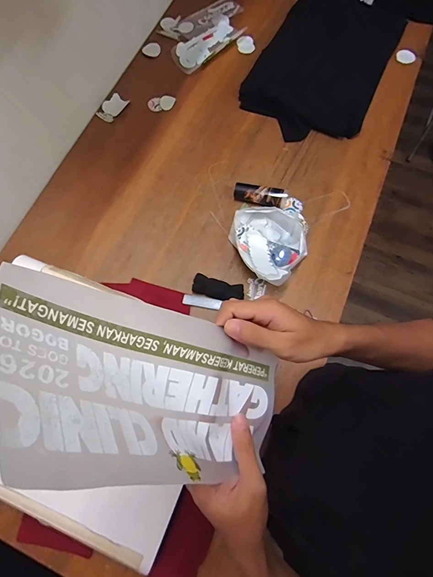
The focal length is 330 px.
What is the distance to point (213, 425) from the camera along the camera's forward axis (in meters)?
0.313

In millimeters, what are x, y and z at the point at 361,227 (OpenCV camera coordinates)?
(393, -167, 893)

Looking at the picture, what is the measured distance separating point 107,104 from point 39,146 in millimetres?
255

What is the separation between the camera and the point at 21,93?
2.858 ft

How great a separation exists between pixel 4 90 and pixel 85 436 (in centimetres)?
100.1

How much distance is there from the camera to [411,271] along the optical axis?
1687 millimetres

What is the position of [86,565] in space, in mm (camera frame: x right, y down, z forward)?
(-260, 554, 656)

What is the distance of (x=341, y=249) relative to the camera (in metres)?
0.876

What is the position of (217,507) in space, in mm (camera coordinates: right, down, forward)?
(1, 190, 285)

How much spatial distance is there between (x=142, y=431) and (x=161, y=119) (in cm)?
104.2

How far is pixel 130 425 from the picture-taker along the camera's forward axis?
225 mm

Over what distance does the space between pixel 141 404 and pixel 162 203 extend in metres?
0.763

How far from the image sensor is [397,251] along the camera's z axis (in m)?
1.714

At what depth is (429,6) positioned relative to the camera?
111.8cm

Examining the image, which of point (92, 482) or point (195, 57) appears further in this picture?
point (195, 57)

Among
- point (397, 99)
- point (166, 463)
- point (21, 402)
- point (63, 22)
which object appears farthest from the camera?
point (397, 99)

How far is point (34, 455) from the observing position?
0.150m

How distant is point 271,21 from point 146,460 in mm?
1430

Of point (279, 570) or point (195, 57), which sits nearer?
point (279, 570)

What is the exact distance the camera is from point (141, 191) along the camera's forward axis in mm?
956

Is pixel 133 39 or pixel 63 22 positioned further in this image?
pixel 133 39

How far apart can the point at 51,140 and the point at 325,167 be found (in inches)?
32.20

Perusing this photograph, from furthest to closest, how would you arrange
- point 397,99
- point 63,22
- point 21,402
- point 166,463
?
1. point 397,99
2. point 63,22
3. point 166,463
4. point 21,402
